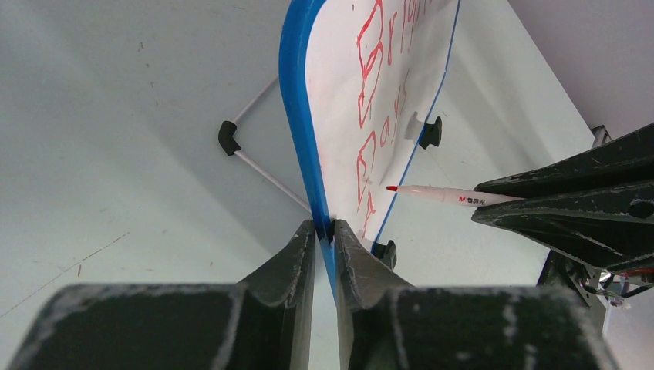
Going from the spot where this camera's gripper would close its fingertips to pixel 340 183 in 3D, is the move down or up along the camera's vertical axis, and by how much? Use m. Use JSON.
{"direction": "up", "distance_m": 0.020}

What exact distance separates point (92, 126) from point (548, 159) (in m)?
0.575

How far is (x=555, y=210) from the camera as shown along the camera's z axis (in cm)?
17.8

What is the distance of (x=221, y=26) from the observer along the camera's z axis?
0.280m

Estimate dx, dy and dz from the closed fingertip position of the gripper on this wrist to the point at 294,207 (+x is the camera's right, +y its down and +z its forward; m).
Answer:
(-0.026, -0.001, 0.116)

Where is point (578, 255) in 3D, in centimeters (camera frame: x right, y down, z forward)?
(15.4, 4.3, 20.3)

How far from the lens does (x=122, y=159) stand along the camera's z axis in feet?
0.699

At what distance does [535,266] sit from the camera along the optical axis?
1.343 feet

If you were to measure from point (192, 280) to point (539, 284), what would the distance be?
398 mm

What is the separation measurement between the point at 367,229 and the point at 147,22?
225 millimetres

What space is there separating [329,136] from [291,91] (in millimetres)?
32

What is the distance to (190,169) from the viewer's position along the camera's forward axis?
0.764ft

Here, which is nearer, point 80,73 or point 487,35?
point 80,73

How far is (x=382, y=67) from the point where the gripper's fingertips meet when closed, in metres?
0.080

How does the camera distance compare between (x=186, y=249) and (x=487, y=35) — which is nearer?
(x=186, y=249)

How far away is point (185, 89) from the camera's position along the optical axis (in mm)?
249

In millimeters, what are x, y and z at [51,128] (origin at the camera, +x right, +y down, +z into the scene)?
(-168, -35, 199)

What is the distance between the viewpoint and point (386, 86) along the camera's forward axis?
0.564 ft

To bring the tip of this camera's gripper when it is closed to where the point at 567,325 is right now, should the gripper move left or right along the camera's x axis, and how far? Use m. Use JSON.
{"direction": "right", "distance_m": 0.024}

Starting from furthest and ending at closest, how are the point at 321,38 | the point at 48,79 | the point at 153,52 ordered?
the point at 153,52 → the point at 48,79 → the point at 321,38

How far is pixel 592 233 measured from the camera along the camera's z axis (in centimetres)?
18.7

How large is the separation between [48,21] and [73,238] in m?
0.145

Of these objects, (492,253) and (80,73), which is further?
(492,253)

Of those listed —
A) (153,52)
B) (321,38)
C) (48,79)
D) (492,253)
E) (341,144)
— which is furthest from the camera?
(492,253)

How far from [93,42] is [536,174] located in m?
0.298

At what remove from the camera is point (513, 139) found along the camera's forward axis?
0.472m

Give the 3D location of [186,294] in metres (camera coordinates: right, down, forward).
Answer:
(-0.014, 0.011, 0.033)
